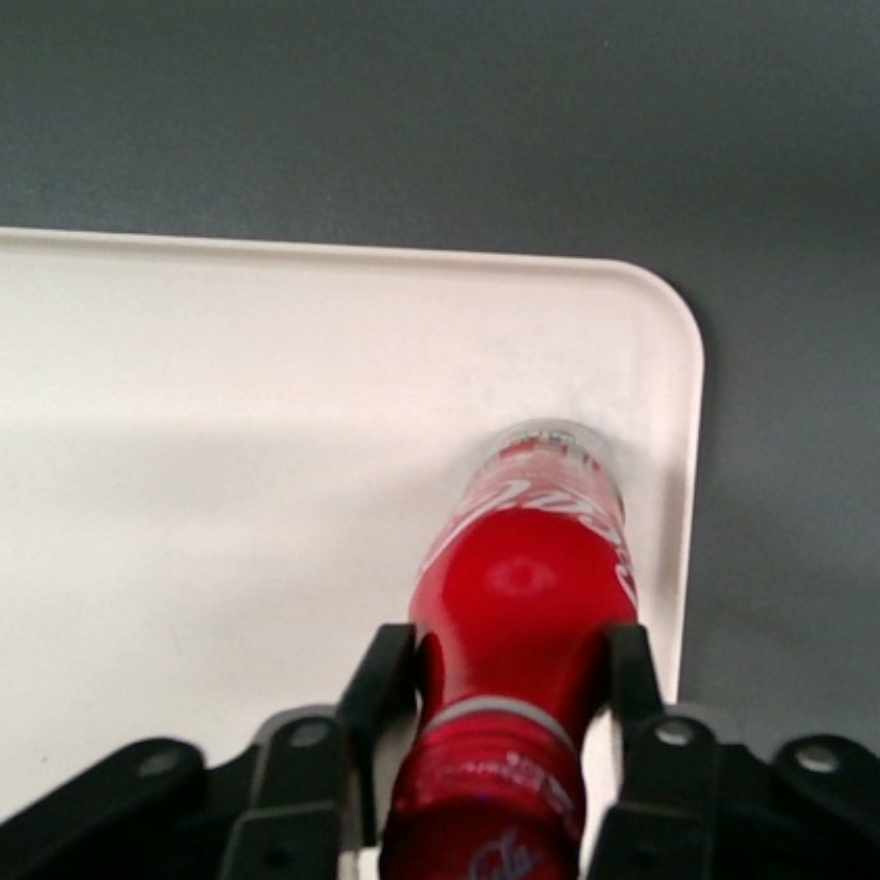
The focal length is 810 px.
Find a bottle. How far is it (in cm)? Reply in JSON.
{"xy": [526, 578], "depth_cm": 13.9}
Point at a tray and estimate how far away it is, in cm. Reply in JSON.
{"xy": [174, 463], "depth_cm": 28.8}
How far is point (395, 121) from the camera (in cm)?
27.8
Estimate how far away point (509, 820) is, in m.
0.093
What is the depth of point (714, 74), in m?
0.271
